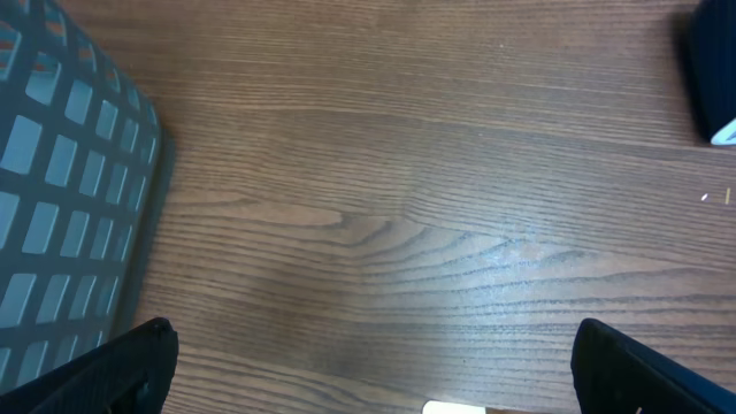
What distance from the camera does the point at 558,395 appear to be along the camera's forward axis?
262 mm

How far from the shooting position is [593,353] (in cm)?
7.9

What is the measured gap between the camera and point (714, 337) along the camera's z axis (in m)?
0.263

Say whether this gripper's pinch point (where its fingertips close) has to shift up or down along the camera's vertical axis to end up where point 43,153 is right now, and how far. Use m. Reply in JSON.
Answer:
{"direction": "up", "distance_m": 0.061}

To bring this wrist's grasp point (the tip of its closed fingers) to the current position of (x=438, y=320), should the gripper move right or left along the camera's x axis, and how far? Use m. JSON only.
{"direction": "right", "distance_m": 0.053}

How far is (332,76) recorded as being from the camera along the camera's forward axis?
0.335m

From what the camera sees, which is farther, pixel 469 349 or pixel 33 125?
pixel 469 349

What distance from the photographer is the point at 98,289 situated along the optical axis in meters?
0.239

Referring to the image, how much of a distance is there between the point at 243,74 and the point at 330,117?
9.6 cm

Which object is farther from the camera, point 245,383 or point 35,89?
point 245,383

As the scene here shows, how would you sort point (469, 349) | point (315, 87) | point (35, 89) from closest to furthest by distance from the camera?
point (35, 89)
point (469, 349)
point (315, 87)

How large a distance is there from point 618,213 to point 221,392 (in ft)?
1.096

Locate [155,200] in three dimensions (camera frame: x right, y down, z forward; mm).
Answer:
(-179, -6, 311)

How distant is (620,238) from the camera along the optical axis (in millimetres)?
284

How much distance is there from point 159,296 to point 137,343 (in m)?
0.257

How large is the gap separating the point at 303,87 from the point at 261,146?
65 mm

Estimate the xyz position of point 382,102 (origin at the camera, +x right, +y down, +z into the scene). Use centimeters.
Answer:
(1.1, -9.2, 32.5)

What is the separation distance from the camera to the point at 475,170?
305mm

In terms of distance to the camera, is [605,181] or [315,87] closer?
[605,181]

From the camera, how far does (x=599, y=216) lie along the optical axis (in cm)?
28.9

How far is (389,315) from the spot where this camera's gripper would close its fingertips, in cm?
19.5

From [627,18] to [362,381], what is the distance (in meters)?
0.378

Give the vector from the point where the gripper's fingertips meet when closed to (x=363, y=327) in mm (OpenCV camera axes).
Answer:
(-3, 57, 188)

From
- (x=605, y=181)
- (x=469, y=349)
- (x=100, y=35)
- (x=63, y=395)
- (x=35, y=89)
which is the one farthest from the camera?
(x=100, y=35)

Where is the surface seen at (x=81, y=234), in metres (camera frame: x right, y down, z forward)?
(-0.170, 0.015, 0.218)

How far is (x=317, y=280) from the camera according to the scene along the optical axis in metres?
0.294

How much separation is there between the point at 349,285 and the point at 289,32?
0.789ft
